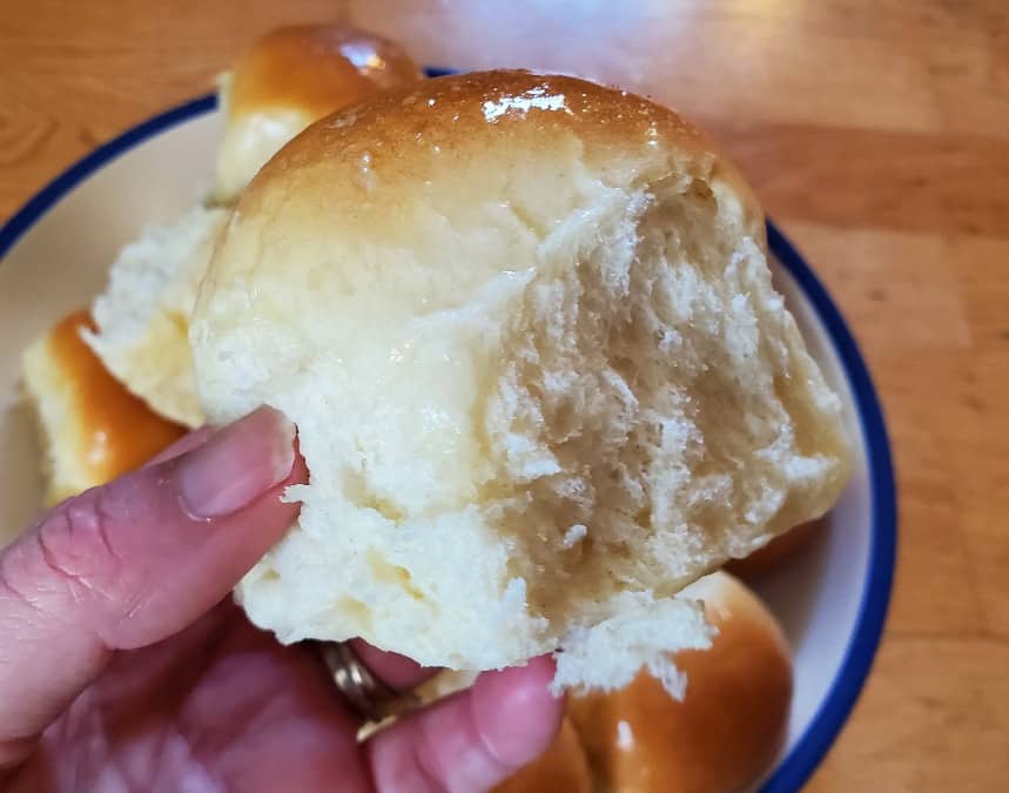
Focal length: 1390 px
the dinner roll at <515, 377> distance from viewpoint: 14 cm
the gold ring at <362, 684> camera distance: 21 cm
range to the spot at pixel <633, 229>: 14 cm
